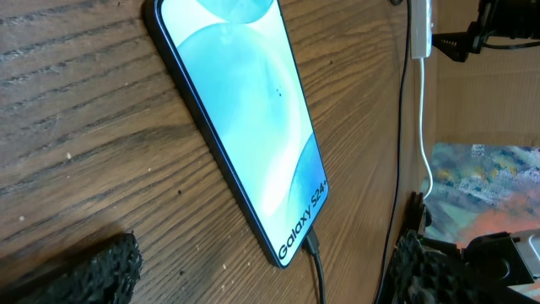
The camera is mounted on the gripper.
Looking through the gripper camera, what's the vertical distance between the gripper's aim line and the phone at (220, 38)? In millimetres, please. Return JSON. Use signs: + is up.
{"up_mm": 65}

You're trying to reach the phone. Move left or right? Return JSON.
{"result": "left"}

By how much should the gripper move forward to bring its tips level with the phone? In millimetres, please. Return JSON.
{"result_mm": 51}

